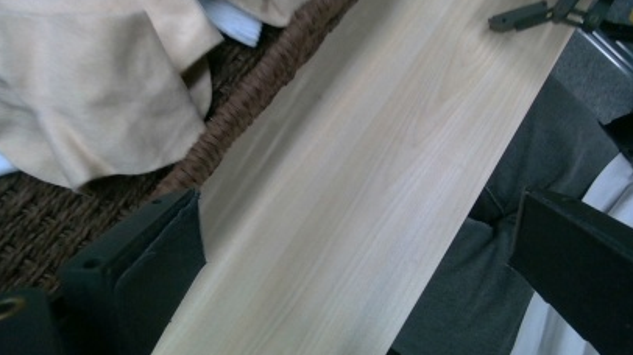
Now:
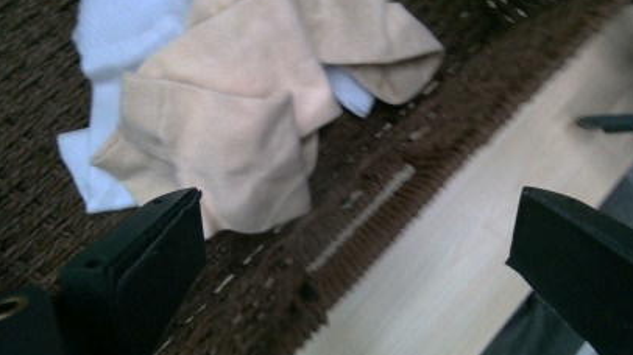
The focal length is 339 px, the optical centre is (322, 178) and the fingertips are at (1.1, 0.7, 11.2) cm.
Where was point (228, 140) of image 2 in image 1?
[77, 66]
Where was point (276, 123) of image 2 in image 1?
[133, 45]
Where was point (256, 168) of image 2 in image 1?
[124, 99]
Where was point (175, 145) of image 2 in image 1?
[24, 84]
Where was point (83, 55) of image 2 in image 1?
out of view
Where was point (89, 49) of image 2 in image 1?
out of view
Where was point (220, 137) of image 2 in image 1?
[68, 65]
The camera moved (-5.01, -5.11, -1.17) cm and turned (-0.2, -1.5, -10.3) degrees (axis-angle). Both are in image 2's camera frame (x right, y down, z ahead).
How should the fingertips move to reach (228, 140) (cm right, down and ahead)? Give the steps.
Same point in image 1: (77, 66)
Lens distortion: small
With the camera's turn undone = (77, 66) rotated by (0.2, 1.5, 10.3) degrees = (113, 26)
Disparity in x = 113 − 228 = -115 px
Pixels from centre = 113 − 322 = -209 px
Depth = (focal length × move right − pixels from centre × move ahead) / disparity = (339 × (-5.01) − (-209) × (-1.17)) / (-115) = (-1698.39 − 244.53) / (-115) = -1942.92 / (-115) = 16.9 cm
Right of the camera = (x − centre x) × depth / focal length = (228 − 322) × 16.9 / 339 = -4.7 cm
Down from the camera = (y − centre y) × depth / focal length = (140 − 178) × 16.9 / 339 = -1.9 cm
Offset = (right, down, depth) − fingertips = (-4.7, -1.9, 16.9) − (1.1, 0.7, 11.2) = (-5.8, -2.6, 5.7) cm
Between the fingers? no
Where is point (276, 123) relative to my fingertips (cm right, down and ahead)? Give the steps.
Same point in image 1: (133, 45)
Lens distortion: small
With the camera's turn undone = (133, 45) rotated by (0.2, 1.5, 10.3) degrees = (171, 15)
Disparity in y = 15 − 123 = -108 px
Pixels from centre = 15 − 178 = -163 px
Depth = (focal length × move down − pixels from centre × move ahead) / disparity = (339 × (-5.11) − (-163) × (-1.17)) / (-108) = (-1732.29 − 190.71) / (-108) = -1923 / (-108) = 17.8 cm
Right of the camera = (x − centre x) × depth / focal length = (276 − 322) × 17.8 / 339 = -2.4 cm
Down from the camera = (y − centre y) × depth / focal length = (123 − 178) × 17.8 / 339 = -2.9 cm
Offset = (right, down, depth) − fingertips = (-2.4, -2.9, 17.8) − (1.1, 0.7, 11.2) = (-3.5, -3.6, 6.6) cm
Between the fingers? no
